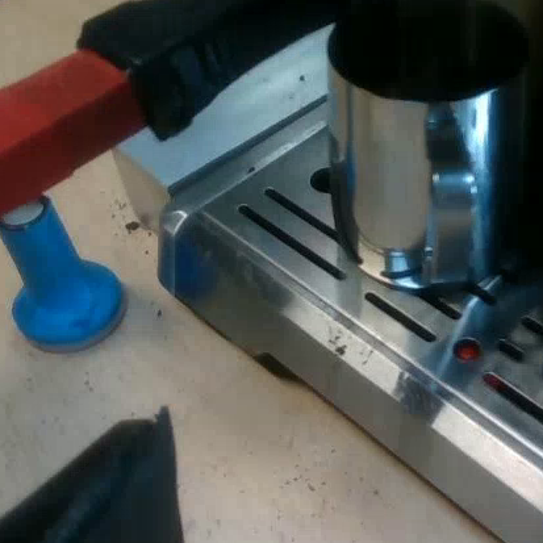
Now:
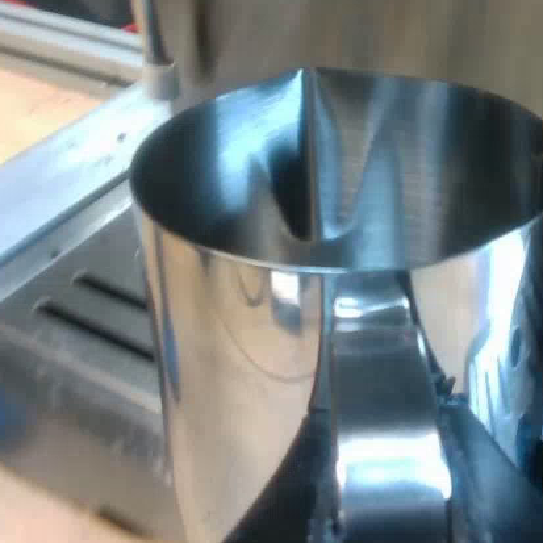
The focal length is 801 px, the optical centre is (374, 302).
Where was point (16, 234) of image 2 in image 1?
[222, 149]
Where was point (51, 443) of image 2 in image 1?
[237, 305]
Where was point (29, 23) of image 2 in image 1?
out of view
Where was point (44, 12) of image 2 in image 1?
out of view
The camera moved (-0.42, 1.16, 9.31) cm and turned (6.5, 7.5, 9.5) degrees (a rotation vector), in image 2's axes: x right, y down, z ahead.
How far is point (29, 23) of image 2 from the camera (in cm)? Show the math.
Same point in image 1: out of view, so can't triangulate
Depth by eye ≈ 51.9 cm
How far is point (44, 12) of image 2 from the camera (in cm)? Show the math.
Same point in image 1: out of view, so can't triangulate
Depth by eye ≈ 54.2 cm
